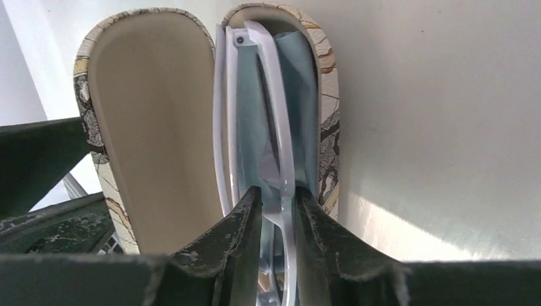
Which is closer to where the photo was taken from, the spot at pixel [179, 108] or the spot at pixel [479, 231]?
The closer one is the spot at pixel [479, 231].
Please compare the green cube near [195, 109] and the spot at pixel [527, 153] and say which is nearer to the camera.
I'd need a view that shows the green cube, and this one doesn't.
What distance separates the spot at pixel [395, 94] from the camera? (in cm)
Estimated at 11.1cm.
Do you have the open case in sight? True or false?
true
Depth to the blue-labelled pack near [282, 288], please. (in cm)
I don't see any blue-labelled pack in this image.
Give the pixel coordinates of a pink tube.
I don't see any pink tube in this image.
